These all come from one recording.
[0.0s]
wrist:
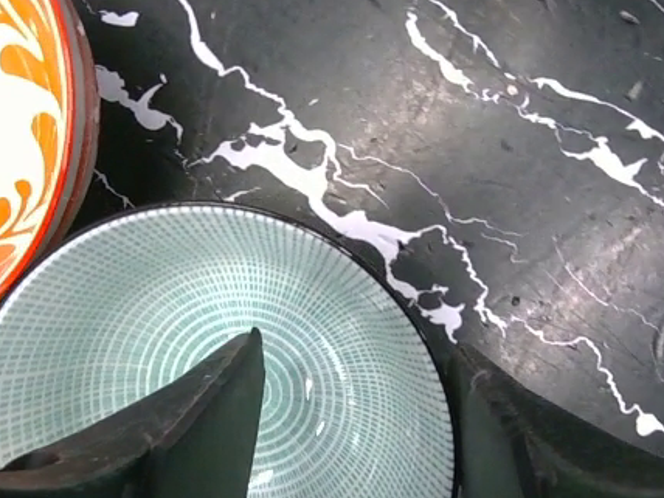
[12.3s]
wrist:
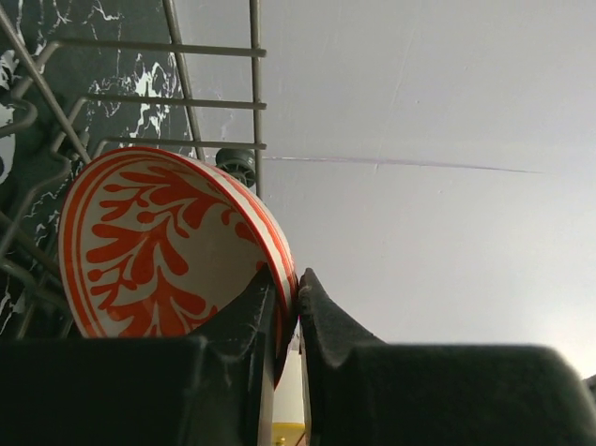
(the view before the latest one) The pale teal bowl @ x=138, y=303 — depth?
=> The depth is 15.8 cm.
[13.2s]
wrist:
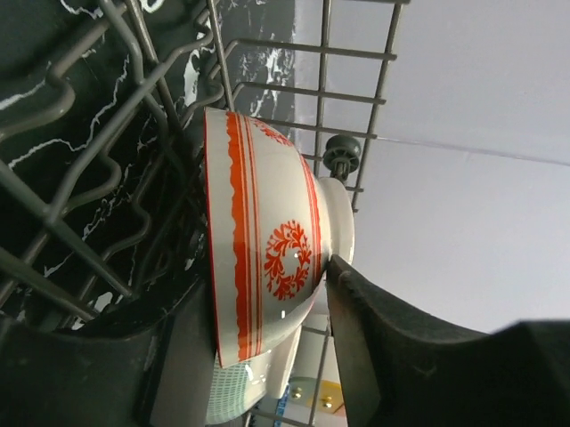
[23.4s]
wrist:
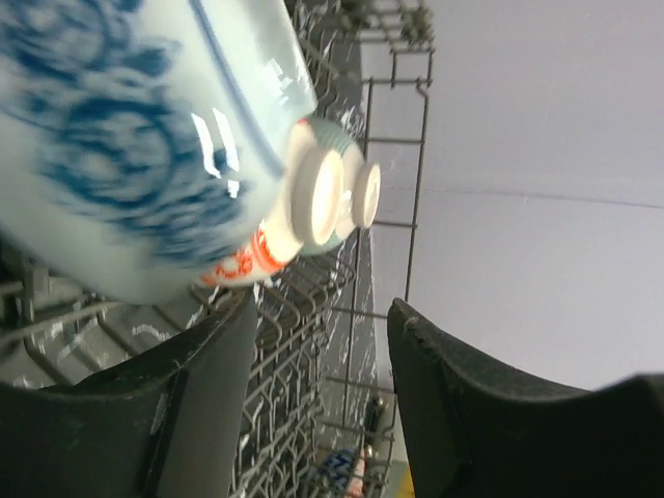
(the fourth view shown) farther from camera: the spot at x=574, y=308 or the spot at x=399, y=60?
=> It's the spot at x=574, y=308.
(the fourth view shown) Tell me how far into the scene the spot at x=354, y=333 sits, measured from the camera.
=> It's roughly 66.5 cm from the lens.
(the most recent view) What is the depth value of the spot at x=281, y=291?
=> Roughly 34.7 cm.
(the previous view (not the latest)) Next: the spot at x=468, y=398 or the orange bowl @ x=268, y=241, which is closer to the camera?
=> The spot at x=468, y=398 is closest.
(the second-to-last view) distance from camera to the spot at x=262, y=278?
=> Estimated at 11.2 cm.
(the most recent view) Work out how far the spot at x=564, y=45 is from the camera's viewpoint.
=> 46.4 cm from the camera.
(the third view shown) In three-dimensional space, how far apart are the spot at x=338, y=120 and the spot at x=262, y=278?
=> They're about 40.0 cm apart.
